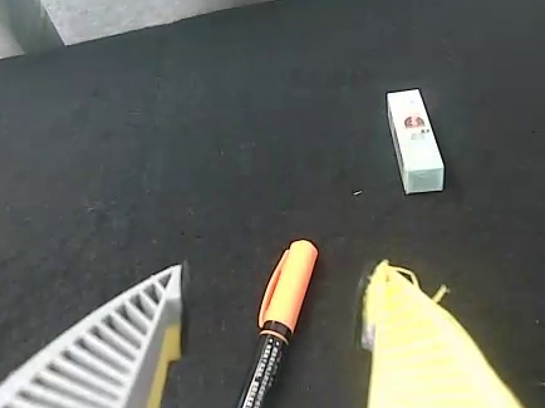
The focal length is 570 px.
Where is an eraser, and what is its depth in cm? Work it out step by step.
Position in the image: (420, 158)
Endpoints: (395, 146), (435, 137)
Size in pixels = sqrt((435 - 395)**2 + (146 - 137)**2) = 41 px
Real size ~ 1.8 cm
Distance from the camera = focal length * real size / size in pixels = 570 * 1.8 / 41 = 25.0 cm
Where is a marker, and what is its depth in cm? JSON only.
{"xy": [288, 284], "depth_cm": 23.1}
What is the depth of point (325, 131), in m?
0.312
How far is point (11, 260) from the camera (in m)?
0.306
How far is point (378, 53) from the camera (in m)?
0.351
